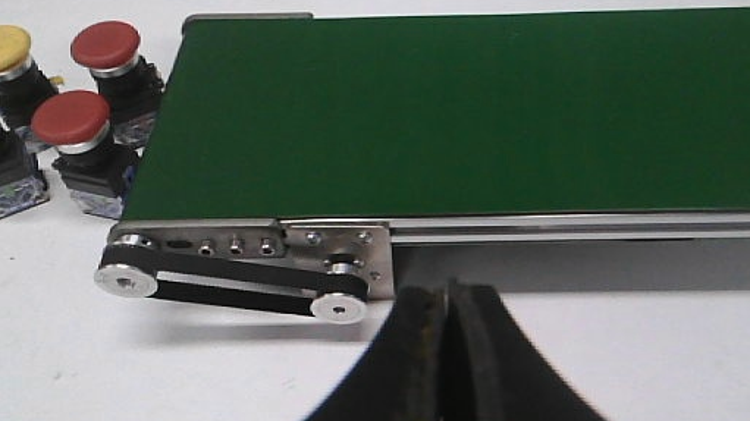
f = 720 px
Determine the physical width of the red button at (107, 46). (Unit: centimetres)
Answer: Just about 3.6 centimetres.
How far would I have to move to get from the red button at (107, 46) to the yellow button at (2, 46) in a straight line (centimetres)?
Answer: Just about 6.1 centimetres.
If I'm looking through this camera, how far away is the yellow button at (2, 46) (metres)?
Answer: About 0.417 metres.
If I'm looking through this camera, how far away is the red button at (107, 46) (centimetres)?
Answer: Looks like 41.6 centimetres.
